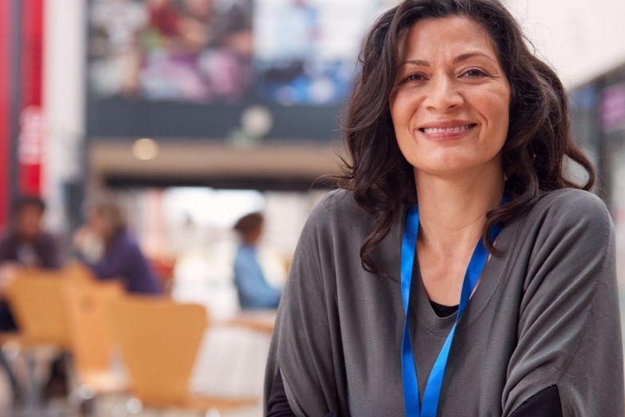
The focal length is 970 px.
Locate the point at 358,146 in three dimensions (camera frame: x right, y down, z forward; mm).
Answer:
(82, -110, 1734)

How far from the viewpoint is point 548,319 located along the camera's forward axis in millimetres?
1468

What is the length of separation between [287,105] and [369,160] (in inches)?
640

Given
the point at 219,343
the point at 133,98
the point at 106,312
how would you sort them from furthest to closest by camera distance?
the point at 133,98, the point at 219,343, the point at 106,312

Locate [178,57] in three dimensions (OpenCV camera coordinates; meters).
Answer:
(-2.45, -2.74, 17.76)

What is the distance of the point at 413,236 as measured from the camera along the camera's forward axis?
165cm

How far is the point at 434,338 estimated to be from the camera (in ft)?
5.10

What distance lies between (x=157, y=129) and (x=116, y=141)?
77 centimetres

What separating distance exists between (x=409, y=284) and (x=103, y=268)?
513 centimetres

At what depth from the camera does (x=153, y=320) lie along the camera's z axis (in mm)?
3787

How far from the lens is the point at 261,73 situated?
58.9 feet

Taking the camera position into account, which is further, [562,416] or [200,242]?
[200,242]

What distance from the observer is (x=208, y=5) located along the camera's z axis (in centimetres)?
1804

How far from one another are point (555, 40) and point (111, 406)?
17.3 feet

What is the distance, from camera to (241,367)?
851 centimetres

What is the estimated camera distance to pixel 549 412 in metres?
1.42

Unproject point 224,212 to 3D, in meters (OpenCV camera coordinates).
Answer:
(-2.07, 0.09, 23.03)

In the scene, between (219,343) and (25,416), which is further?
(219,343)

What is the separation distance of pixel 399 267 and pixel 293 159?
60.3 ft

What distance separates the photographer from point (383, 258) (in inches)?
64.8

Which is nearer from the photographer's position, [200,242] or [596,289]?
[596,289]

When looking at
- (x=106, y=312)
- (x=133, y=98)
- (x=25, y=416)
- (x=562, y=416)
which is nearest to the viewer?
(x=562, y=416)

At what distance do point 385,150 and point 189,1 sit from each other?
16.9 meters
